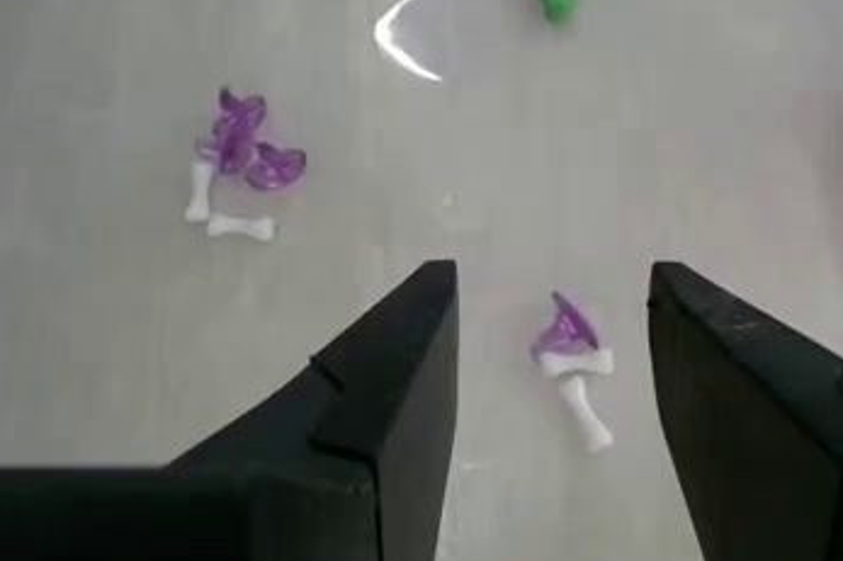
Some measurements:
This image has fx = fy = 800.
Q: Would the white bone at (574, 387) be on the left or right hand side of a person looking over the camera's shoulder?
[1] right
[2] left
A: 1
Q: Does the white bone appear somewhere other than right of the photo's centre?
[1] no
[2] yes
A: 1
